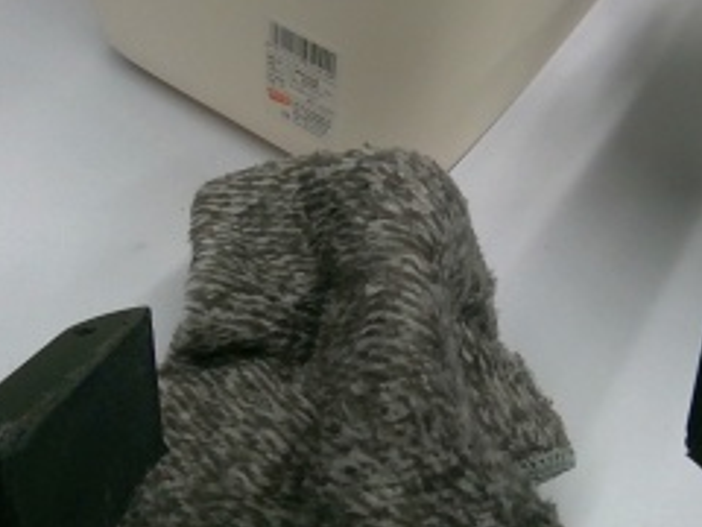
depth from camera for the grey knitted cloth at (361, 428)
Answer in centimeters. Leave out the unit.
11
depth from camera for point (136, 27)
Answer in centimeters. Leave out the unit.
24
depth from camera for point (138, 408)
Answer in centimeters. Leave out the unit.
9
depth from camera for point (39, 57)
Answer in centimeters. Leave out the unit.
28
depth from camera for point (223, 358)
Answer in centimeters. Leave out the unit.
16
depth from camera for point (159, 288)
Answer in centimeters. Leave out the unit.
22
